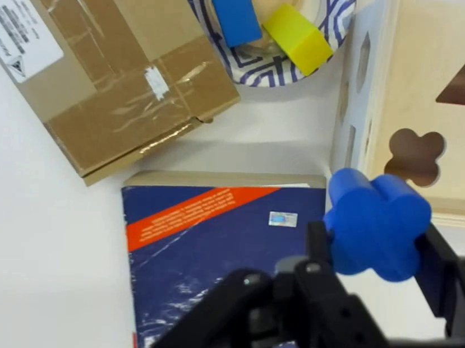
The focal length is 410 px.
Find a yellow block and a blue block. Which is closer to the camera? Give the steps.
Yellow block: pixel (298, 37), depth ~ 31.9 cm
Blue block: pixel (378, 217), depth ~ 15.1 cm
Depths: 15.1 < 31.9
Closer: blue block
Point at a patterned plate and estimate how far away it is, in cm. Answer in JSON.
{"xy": [268, 70], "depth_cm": 35.5}
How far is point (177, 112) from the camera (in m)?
0.333
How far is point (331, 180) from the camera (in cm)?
18.7
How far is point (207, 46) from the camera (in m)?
0.320
